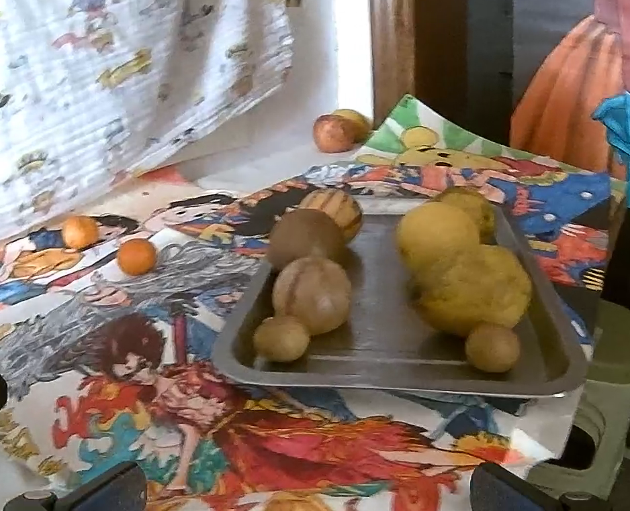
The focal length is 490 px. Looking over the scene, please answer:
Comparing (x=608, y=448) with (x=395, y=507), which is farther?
(x=608, y=448)

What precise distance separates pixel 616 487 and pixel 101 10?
1.21m

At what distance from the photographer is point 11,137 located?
1.368ft

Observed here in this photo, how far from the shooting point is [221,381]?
0.863 ft

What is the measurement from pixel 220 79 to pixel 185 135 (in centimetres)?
8.9

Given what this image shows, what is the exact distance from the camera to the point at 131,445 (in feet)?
0.71

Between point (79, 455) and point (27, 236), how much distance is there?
0.35 m

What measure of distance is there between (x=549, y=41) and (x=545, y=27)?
2.9 centimetres

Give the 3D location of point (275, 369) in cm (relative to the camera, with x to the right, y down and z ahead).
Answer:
(-2.1, 6.2, 26.9)

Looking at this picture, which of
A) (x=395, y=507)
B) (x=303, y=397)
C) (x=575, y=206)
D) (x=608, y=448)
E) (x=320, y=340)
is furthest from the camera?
(x=608, y=448)

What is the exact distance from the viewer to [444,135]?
2.494ft

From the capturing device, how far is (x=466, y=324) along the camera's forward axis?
0.877 ft

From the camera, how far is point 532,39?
0.81 metres

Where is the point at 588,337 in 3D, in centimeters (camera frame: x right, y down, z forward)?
(17.4, 4.6, 28.2)

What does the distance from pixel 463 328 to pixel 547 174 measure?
0.30 m

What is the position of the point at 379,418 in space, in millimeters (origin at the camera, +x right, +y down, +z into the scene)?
(31, 76, 227)

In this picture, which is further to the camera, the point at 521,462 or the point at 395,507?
the point at 521,462

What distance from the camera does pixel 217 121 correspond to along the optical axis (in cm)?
62.5

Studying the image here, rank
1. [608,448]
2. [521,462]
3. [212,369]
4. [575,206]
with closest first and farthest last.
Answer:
[521,462] → [212,369] → [575,206] → [608,448]

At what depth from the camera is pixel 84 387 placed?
242mm

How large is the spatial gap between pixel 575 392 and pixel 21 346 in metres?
0.33

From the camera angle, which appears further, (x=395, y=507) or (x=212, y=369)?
(x=212, y=369)

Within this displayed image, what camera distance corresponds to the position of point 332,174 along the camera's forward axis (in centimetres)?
62.7
